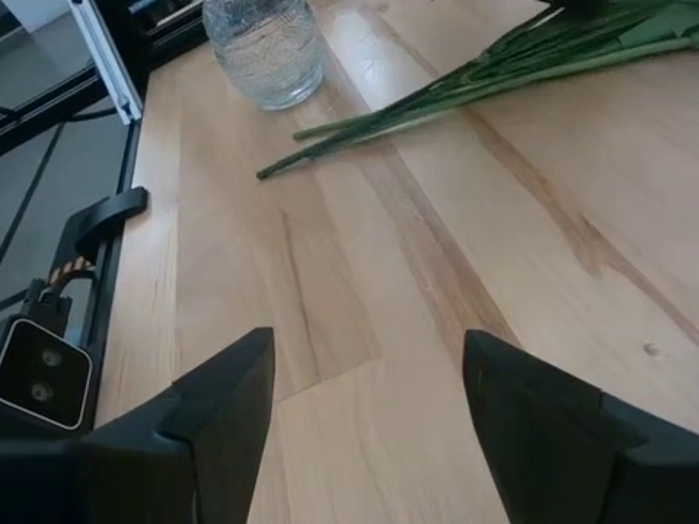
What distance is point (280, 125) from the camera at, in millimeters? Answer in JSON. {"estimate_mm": 326}
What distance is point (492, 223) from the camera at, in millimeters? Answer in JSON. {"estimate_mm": 204}
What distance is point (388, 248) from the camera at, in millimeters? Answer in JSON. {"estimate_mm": 217}
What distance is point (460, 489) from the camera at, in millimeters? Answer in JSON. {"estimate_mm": 143}
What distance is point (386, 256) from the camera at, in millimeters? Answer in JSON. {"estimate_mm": 214}
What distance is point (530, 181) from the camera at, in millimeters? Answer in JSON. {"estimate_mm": 211}
